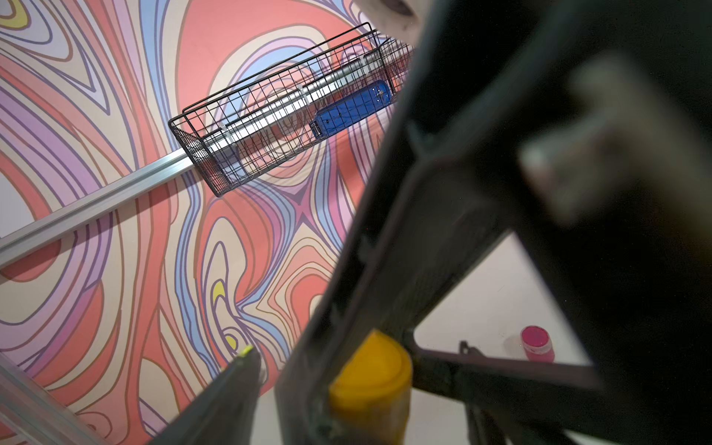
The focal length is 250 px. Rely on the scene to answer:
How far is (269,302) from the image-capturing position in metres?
0.524

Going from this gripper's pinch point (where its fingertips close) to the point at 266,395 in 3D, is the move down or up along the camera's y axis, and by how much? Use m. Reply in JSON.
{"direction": "down", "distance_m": 0.296}

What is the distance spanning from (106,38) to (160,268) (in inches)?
14.25

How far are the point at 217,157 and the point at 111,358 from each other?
38.8 cm

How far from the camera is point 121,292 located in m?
0.441

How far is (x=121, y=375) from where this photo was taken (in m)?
0.452

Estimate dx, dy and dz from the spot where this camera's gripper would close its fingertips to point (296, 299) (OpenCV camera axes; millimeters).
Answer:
(-131, 114, 446)

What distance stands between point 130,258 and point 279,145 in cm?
32.1

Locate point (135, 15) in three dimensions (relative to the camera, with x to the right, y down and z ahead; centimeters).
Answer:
(-36.1, -30.9, 40.4)

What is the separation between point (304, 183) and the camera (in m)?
0.521

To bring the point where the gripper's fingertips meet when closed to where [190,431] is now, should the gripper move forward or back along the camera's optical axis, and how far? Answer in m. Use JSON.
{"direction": "back", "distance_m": 0.034}

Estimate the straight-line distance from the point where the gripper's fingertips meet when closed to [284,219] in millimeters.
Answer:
450

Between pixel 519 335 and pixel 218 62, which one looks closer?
pixel 519 335

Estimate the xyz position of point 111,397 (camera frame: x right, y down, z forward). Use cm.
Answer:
(-44.5, 30.4, 45.1)

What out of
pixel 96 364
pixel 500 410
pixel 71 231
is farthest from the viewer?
pixel 96 364

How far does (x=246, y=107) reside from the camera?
46.4cm

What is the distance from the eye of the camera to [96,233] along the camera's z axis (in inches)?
16.55

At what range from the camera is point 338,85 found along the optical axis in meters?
0.480

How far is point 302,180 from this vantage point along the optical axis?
0.519 m

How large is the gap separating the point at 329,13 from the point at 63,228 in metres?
0.568

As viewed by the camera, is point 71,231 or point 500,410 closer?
point 500,410

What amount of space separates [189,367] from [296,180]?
0.402m

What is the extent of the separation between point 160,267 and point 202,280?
0.237 ft

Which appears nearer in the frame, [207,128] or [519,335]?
[519,335]

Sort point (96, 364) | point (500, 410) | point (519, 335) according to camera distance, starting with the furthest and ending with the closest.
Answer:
point (96, 364) > point (519, 335) > point (500, 410)

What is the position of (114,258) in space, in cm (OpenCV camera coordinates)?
(-42.1, 6.6, 43.2)

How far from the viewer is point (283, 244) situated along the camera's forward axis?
521 millimetres
